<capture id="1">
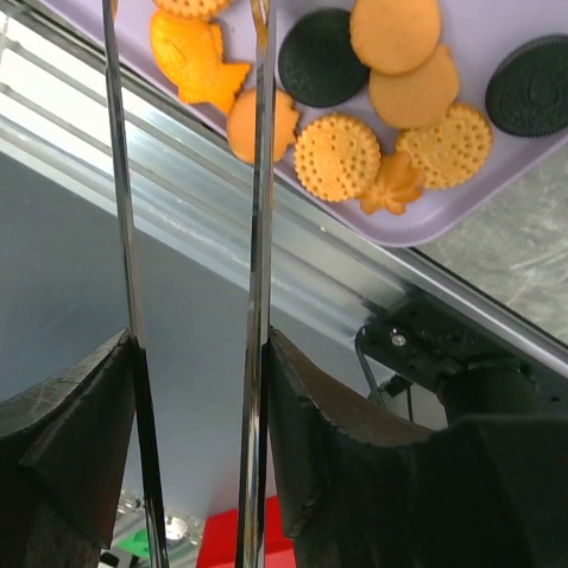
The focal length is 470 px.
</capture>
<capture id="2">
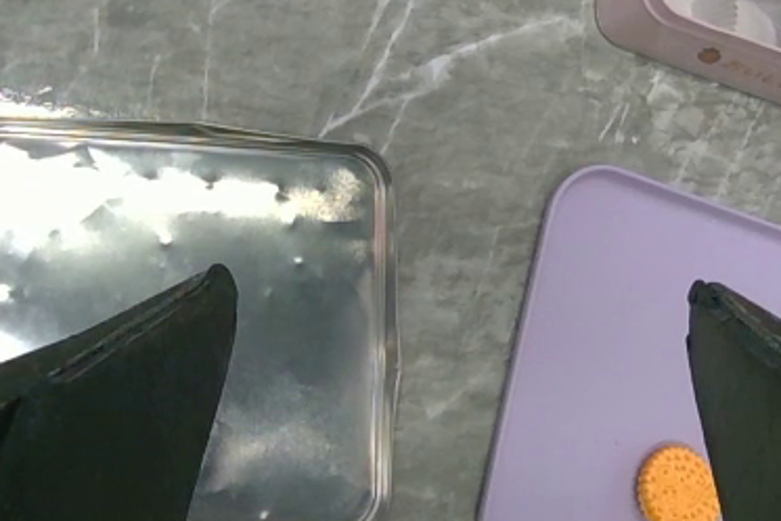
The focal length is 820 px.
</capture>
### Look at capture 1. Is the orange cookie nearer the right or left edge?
Right

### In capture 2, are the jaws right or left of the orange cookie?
Left

